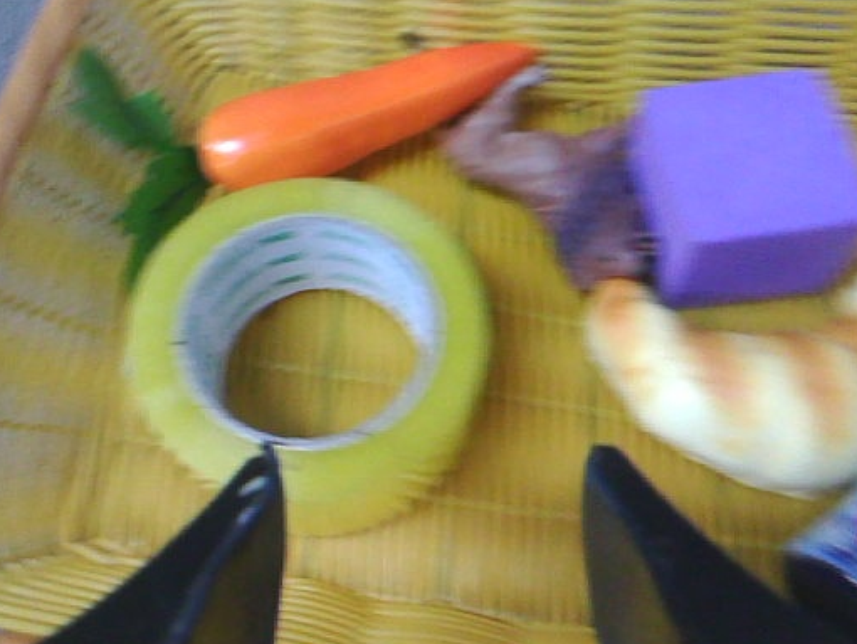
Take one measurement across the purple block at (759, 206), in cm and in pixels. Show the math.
Real span: about 7.8 cm
Edges: (740, 77), (773, 297)
Apparent span = sqrt((773 - 740)^2 + (297 - 77)^2) = 222 px
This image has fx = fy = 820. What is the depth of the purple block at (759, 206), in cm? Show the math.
Depth = focal length * real span / apparent span = 820 * 7.8 / 222 = 28.8 cm
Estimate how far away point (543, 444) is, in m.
0.291
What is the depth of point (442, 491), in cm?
28.2
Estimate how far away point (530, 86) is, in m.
0.336
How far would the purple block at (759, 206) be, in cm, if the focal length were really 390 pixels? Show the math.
Depth = focal length * real span / apparent span = 390 * 7.8 / 222 = 13.7 cm
